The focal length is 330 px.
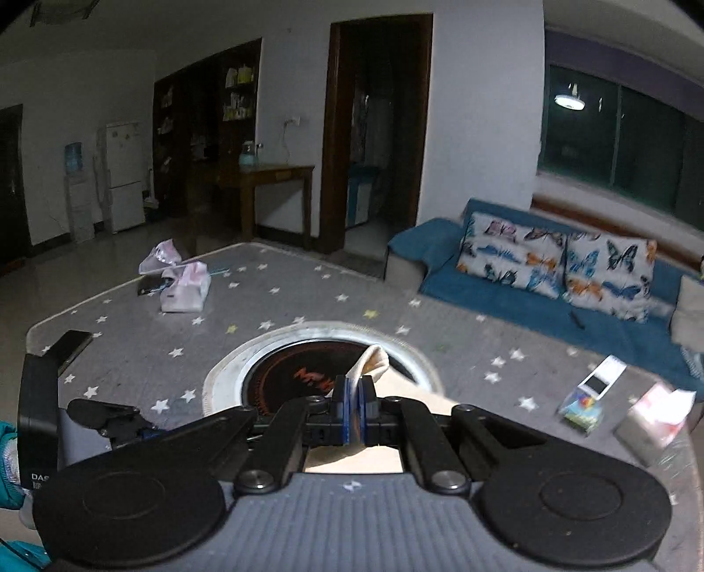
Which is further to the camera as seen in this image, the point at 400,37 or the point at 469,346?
the point at 400,37

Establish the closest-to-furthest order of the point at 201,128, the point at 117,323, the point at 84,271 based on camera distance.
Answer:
the point at 117,323 < the point at 84,271 < the point at 201,128

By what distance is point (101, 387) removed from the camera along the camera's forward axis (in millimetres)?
363

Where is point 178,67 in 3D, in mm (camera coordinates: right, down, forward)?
(-2221, -3038, 2929)

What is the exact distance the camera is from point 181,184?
346.3 cm

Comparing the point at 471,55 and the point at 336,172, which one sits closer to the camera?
the point at 471,55

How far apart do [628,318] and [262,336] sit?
193.8cm

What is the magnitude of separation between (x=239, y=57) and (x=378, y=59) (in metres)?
1.44

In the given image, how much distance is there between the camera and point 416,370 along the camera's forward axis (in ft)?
1.54

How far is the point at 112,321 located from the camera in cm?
51.3

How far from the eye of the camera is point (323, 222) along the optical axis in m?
2.74

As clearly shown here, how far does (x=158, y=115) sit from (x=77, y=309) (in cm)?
437.0

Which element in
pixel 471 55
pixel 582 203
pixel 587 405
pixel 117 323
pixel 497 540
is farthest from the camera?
pixel 582 203

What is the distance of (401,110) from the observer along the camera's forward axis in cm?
338.5

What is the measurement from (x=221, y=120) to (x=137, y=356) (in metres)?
3.45

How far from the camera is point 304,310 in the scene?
23.86 inches

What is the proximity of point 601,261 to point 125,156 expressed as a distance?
15.973ft

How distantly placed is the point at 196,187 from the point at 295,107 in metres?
1.38

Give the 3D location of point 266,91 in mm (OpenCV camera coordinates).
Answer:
(-795, -1982, 2504)

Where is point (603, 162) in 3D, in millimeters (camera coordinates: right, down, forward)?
(2065, -1164, 1894)

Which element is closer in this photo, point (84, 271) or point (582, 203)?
point (582, 203)

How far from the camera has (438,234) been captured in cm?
165.2

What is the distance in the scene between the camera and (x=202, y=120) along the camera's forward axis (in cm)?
317.1
